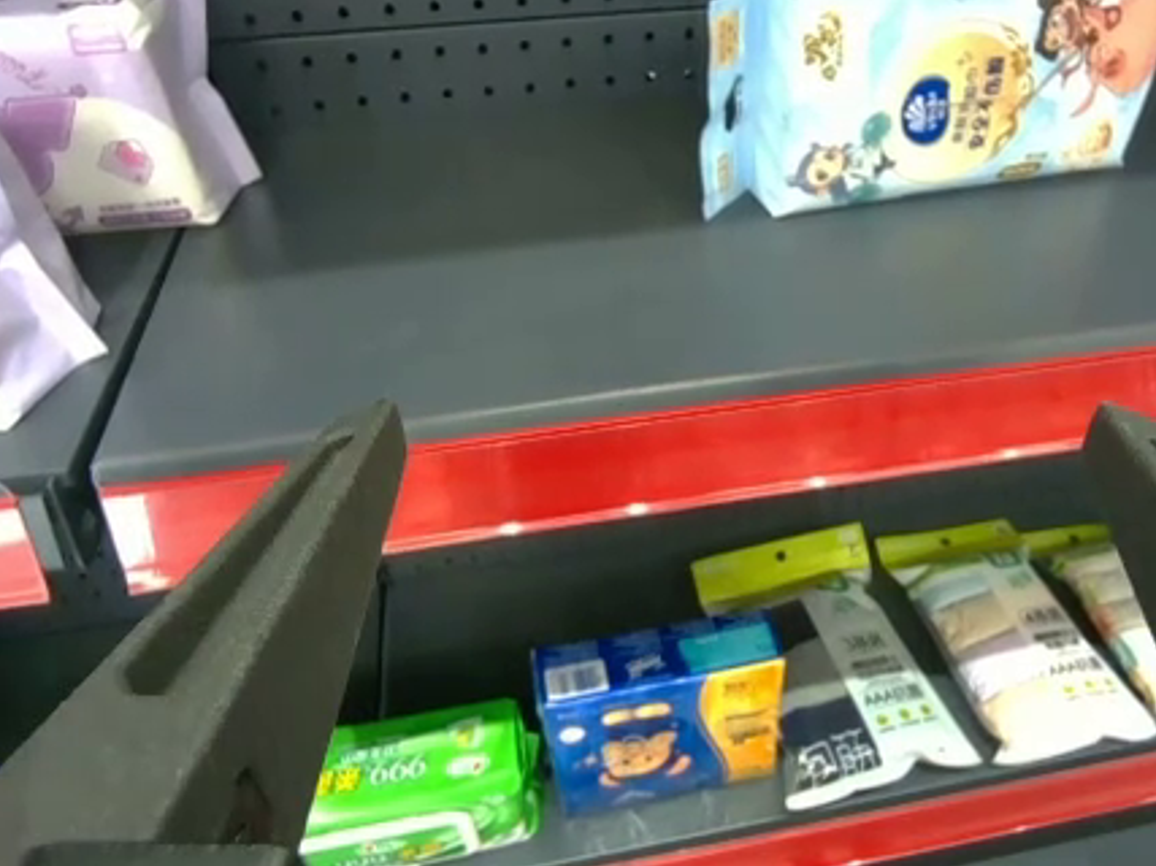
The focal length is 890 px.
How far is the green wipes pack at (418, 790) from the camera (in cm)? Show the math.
Actual size ≈ 9.9 cm
Edge pixels: (406, 718), (430, 862)
Size in pixels = √((430 − 406)² + (862 − 718)²) = 146 px
Distance from the camera = focal length × actual size / size in pixels = 890 × 9.9 / 146 = 60.3 cm
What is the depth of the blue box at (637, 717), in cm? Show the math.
Actual size ≈ 15.7 cm
Edge pixels: (545, 734), (779, 692)
Size in pixels = √((779 − 545)² + (734 − 692)²) = 238 px
Distance from the camera = focal length × actual size / size in pixels = 890 × 15.7 / 238 = 58.7 cm
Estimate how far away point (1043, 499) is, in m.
0.846
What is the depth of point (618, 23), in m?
0.527
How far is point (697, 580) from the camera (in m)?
0.782
